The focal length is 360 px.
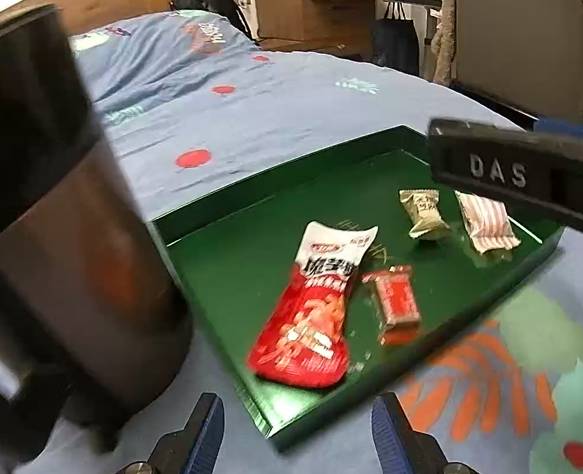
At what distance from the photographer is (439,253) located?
0.923 ft

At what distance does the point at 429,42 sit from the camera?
155.0cm

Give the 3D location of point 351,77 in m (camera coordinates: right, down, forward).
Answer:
(0.113, -0.315, 0.654)

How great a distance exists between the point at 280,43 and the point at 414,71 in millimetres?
649

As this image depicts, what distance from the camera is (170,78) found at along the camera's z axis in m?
0.78

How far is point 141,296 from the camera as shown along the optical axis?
0.653 feet

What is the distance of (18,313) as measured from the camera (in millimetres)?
127

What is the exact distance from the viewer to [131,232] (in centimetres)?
19.4

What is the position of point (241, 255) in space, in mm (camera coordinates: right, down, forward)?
(-41, 15, 299)

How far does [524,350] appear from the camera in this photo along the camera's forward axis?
199 mm

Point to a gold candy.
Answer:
(423,214)

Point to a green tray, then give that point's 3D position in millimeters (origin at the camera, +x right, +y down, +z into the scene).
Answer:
[233, 240], at (-51, 2, 316)

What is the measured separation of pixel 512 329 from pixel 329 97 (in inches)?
18.68

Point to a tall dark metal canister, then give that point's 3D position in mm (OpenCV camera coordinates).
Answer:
[16, 240], at (-112, -5, 118)

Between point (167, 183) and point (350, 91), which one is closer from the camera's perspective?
point (167, 183)

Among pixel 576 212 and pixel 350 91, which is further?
pixel 350 91

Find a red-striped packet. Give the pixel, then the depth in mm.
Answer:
(484, 221), 277 mm

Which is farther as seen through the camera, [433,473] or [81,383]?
[81,383]

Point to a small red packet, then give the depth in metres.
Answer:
(396, 297), 0.231 metres

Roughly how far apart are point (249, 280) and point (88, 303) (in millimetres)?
137

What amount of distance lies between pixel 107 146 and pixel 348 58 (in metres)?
1.79

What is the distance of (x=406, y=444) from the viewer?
78 mm
